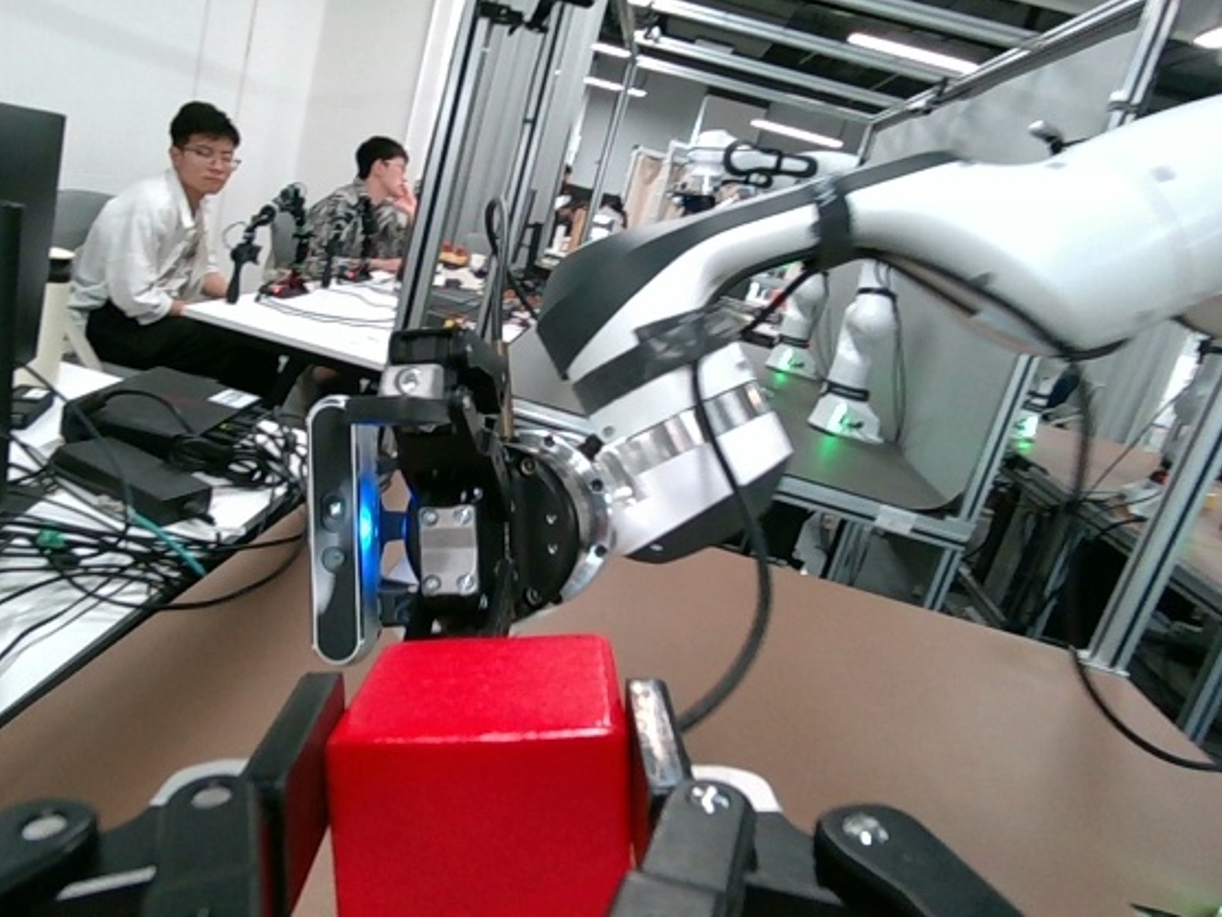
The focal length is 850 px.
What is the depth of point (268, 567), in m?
0.96
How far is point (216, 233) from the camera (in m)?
2.81
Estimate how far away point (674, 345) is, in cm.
43.6
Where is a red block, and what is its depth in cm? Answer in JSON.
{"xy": [477, 751], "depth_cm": 13.1}
